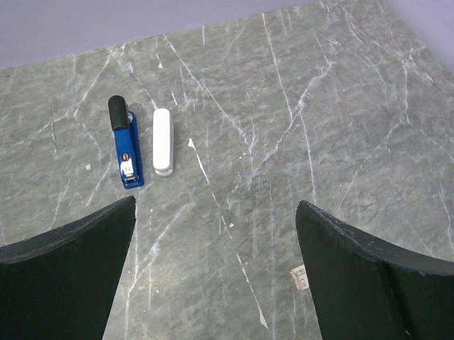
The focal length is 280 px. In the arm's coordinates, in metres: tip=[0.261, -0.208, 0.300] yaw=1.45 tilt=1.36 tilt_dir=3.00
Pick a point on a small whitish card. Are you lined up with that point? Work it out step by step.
Small whitish card: pixel (299, 273)
Going straight down, the gripper lands at: (204, 273)
Error right in the picture ≈ 0.134 m
Error up in the picture ≈ 0.002 m
Picture right, in the arm's axes = (cos(yaw), sin(yaw)) = (cos(1.45), sin(1.45)) = (0.121, 0.993)
Picture up, in the arm's axes = (-sin(yaw), cos(yaw)) = (-0.993, 0.121)
Move = error right × picture right + error up × picture up = 0.134 × (0.121, 0.993) + 0.002 × (-0.993, 0.121) = (0.014, 0.133) m
Goal = tip + move = (0.261, -0.208) + (0.014, 0.133) = (0.275, -0.075) m
Length of the move = √(0.014² + 0.133²) = 0.134 m
Lined up (within 0.02 m)? 0.134 ≥ 0.02, so no
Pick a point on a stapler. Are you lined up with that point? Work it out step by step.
Stapler: pixel (123, 120)
Going straight down, the gripper lands at: (204, 273)
Error right in the picture ≈ -0.142 m
Error up in the picture ≈ 0.221 m
Picture right, in the arm's axes = (cos(yaw), sin(yaw)) = (cos(1.45), sin(1.45)) = (0.121, 0.993)
Picture up, in the arm's axes = (-sin(yaw), cos(yaw)) = (-0.993, 0.121)
Move = error right × picture right + error up × picture up = -0.142 × (0.121, 0.993) + 0.221 × (-0.993, 0.121) = (-0.237, -0.114) m
Goal = tip + move = (0.261, -0.208) + (-0.237, -0.114) = (0.024, -0.322) m
Length of the move = √((-0.237)² + (-0.114)²) = 0.263 m
Lined up (within 0.02 m)? 0.263 ≥ 0.02, so no
